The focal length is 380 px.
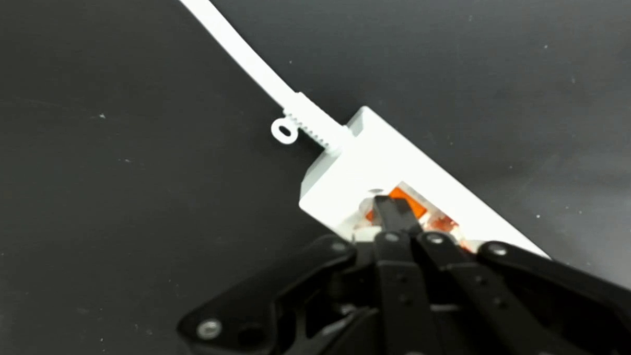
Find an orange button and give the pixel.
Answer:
(411, 203)

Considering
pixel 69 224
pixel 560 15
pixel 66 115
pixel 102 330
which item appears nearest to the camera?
pixel 560 15

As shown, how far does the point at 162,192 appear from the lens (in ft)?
0.73

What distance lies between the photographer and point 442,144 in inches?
7.76

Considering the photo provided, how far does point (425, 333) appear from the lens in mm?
75

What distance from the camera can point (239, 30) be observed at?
18.1cm

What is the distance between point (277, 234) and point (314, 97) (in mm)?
86

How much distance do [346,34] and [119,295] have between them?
22.1cm

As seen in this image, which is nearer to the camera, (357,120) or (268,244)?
(357,120)

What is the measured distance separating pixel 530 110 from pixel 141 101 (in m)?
0.20

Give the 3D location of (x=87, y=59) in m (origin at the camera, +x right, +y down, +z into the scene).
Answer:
(-0.113, -0.059, 0.193)

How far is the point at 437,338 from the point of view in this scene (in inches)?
2.95

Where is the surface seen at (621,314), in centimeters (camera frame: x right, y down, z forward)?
(7.4, 3.3, 9.1)

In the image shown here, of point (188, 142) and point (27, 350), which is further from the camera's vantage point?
point (27, 350)

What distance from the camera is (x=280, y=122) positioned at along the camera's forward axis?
180 millimetres

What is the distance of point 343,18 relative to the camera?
0.576ft

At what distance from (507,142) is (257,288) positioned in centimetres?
15.5

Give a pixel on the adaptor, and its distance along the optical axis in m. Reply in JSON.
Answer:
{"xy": [373, 160], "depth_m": 0.164}

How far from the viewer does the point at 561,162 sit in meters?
0.20
